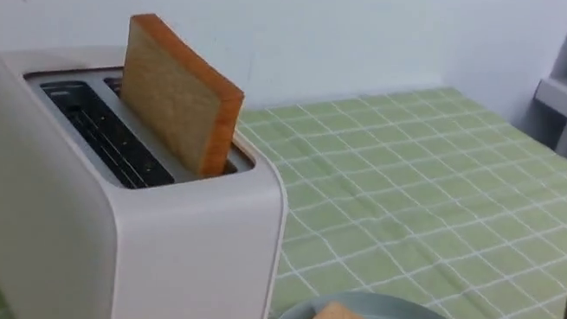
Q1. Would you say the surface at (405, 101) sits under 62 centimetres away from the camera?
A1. No

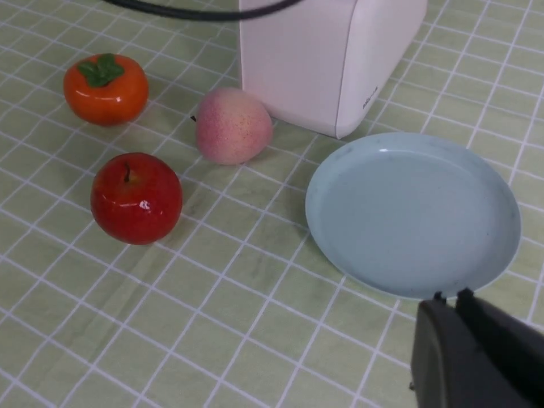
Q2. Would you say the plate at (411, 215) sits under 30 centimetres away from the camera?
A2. No

